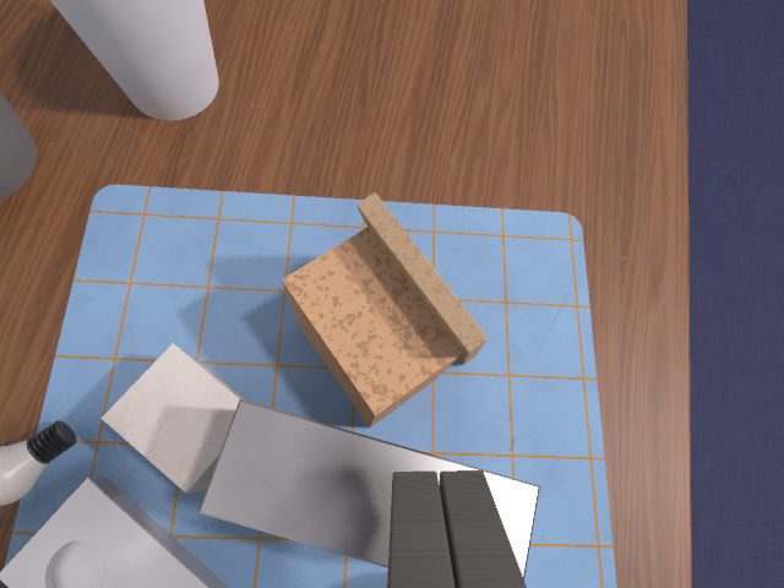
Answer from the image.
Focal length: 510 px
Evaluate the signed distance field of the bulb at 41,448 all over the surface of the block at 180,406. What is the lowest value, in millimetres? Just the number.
23
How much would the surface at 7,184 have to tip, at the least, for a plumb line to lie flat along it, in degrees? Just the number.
7
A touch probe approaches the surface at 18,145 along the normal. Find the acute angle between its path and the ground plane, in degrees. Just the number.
7
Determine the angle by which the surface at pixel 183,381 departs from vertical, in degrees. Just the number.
90
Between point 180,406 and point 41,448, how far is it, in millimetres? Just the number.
69
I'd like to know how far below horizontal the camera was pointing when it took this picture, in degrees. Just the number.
71
